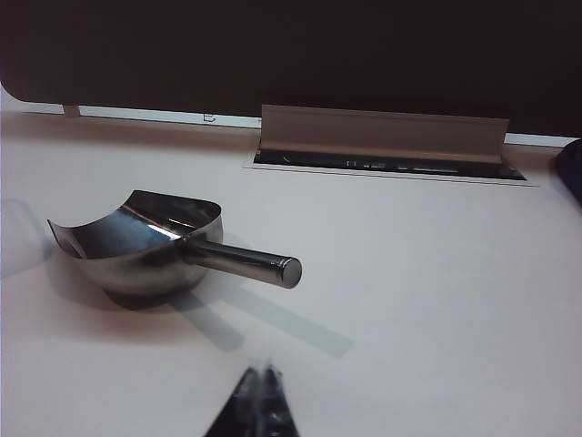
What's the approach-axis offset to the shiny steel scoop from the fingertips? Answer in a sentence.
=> The gripper's remaining advance to be level with the shiny steel scoop is 17.1 cm.
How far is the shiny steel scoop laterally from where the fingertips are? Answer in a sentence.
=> The left/right gap between the gripper fingers and the shiny steel scoop measures 9.5 cm left.
